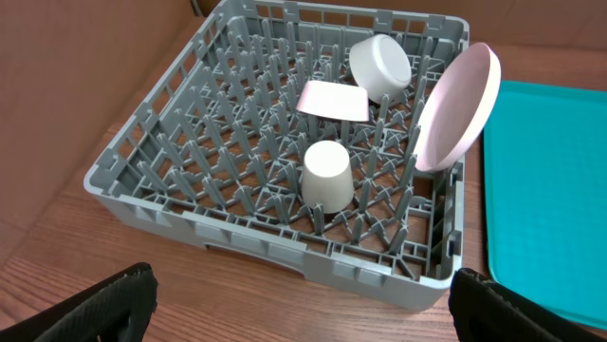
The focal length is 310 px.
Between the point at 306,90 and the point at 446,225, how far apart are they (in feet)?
0.88

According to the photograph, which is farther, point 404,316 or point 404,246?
point 404,246

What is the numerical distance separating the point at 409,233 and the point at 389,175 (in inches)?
3.95

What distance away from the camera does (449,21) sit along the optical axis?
0.56m

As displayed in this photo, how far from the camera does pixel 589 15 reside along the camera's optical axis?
58.0cm

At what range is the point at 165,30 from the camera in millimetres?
716

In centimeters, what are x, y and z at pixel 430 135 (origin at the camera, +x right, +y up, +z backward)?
(19.9, 5.8, -48.7)

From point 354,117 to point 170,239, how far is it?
333 millimetres

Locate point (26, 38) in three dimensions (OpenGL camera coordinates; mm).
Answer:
(-407, 195, -446)

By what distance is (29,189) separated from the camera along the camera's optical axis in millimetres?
487

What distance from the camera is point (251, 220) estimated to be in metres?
0.46

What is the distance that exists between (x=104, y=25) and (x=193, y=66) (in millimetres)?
175

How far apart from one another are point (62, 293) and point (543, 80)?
0.90m

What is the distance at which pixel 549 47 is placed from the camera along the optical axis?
2.102ft

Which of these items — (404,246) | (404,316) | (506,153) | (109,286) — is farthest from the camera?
(506,153)

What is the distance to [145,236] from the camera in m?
0.48

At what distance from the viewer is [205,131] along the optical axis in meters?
0.55

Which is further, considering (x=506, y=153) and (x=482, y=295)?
(x=506, y=153)

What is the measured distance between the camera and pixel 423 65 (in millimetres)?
593

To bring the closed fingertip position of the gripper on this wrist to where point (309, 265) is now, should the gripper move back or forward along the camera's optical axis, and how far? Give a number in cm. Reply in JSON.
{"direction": "forward", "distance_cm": 27.6}

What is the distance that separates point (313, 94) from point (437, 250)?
0.27 meters

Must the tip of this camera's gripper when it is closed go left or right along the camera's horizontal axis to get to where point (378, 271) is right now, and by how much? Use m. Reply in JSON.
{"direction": "right", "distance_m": 0.079}

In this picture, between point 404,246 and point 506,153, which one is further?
point 506,153

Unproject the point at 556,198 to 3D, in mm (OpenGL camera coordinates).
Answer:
(380, -39, -460)

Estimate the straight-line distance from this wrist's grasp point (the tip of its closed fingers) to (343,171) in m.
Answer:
0.29

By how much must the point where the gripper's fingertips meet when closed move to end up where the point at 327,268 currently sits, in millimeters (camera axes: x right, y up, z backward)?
(28, -79, -266)

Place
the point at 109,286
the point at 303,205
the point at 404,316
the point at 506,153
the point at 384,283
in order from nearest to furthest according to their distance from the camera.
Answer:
the point at 109,286 < the point at 384,283 < the point at 404,316 < the point at 303,205 < the point at 506,153
